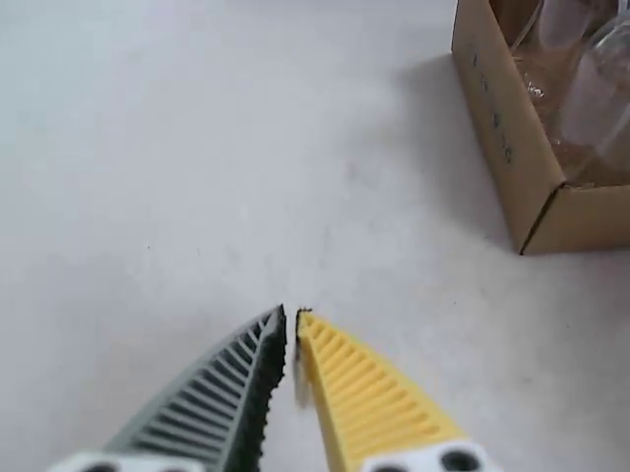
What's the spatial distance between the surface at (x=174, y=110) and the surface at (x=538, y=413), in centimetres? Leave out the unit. 24.8
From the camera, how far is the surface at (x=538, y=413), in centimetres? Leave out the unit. 16.5
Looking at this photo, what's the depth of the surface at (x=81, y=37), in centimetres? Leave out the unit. 33.0
